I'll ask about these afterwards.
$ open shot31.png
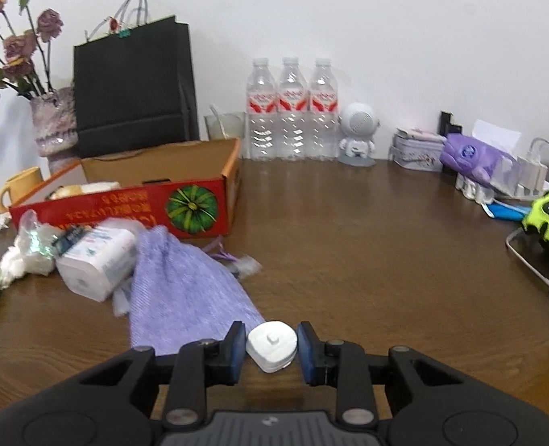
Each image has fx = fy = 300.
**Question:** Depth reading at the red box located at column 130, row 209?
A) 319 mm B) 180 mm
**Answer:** A

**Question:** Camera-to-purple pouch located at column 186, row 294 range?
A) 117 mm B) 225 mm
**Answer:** B

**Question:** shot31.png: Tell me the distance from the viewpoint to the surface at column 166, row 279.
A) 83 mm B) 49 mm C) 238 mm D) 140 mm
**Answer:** C

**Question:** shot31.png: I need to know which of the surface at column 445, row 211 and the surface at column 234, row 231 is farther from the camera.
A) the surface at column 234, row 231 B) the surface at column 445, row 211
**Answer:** B

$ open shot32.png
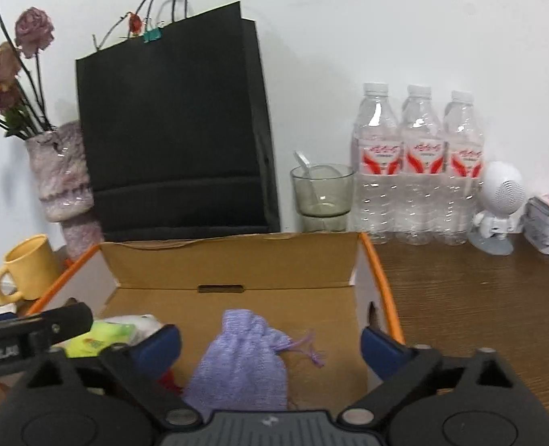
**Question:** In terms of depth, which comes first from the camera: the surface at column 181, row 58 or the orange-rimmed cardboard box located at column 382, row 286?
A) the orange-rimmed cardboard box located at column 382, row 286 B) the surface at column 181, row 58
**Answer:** A

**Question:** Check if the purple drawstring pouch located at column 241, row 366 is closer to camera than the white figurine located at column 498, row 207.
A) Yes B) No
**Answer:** A

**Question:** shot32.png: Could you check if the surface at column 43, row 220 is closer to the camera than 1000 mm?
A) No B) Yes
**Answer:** B

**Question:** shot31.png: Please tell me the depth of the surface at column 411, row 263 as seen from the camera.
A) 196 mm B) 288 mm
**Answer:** B

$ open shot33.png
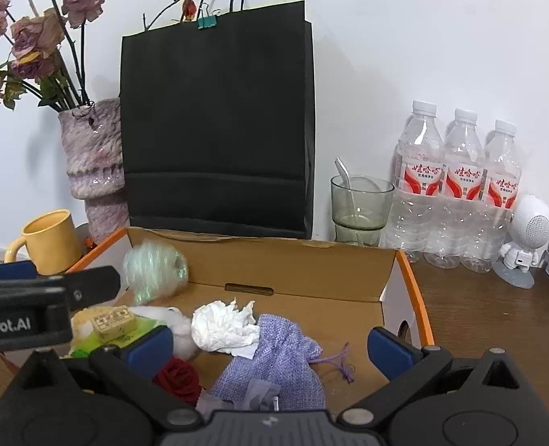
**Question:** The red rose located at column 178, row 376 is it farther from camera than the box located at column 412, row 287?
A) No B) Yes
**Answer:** A

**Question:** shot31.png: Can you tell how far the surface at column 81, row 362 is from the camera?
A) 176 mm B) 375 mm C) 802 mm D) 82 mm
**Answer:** A

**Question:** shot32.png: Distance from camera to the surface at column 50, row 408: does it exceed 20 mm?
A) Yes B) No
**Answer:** A

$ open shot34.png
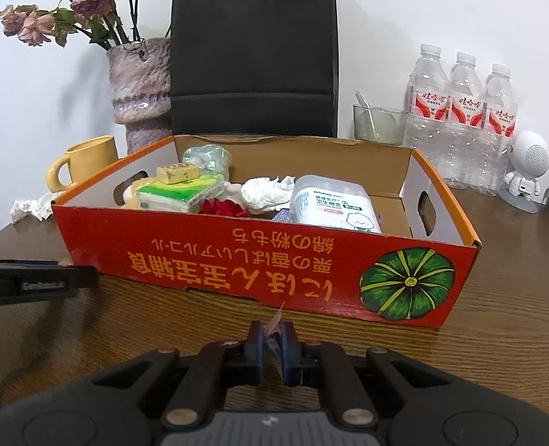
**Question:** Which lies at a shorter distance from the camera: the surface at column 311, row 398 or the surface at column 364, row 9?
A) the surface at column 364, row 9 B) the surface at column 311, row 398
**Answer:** B

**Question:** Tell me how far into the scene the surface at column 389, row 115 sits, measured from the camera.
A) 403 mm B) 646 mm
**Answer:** A

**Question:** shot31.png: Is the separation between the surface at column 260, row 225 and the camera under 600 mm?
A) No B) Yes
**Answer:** B

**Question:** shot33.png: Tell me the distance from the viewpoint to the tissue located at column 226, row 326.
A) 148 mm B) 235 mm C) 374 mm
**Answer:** B

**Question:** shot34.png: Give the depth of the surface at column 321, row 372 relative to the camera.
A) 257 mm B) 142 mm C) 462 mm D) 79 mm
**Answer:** D

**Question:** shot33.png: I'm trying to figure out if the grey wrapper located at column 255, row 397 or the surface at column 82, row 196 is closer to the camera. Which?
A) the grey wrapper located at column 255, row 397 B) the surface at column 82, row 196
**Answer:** A

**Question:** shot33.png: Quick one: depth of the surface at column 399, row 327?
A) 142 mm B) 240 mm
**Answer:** B

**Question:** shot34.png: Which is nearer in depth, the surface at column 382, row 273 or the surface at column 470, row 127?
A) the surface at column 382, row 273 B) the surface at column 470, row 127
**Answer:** A

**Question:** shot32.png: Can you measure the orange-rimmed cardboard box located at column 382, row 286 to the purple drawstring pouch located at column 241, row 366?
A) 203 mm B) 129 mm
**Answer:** B

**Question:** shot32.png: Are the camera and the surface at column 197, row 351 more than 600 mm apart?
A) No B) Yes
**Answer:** A

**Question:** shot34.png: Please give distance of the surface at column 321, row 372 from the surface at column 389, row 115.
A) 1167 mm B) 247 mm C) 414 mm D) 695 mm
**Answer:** C

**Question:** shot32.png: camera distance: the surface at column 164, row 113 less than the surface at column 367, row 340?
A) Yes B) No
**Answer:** B

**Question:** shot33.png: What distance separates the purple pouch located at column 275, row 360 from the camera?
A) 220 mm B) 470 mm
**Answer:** A

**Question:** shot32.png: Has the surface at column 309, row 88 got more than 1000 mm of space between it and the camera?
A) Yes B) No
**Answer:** B

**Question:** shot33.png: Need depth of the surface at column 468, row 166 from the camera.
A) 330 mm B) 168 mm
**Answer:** A

